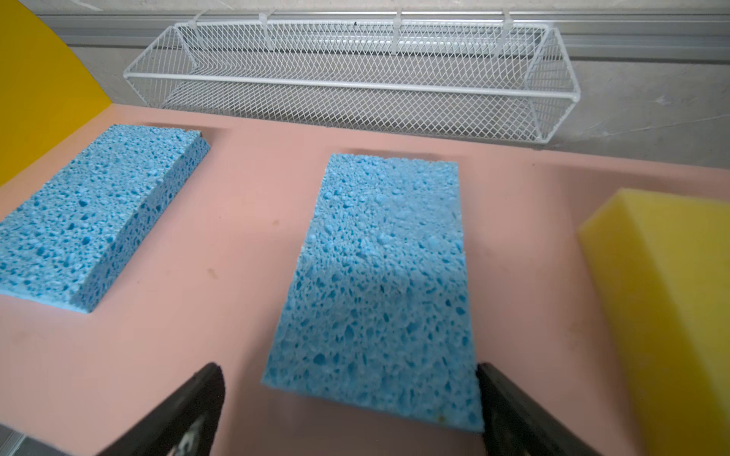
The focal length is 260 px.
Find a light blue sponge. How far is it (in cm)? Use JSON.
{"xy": [379, 284], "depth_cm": 10.2}
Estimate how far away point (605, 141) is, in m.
0.334
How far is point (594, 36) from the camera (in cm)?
24.8
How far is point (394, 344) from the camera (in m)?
0.090
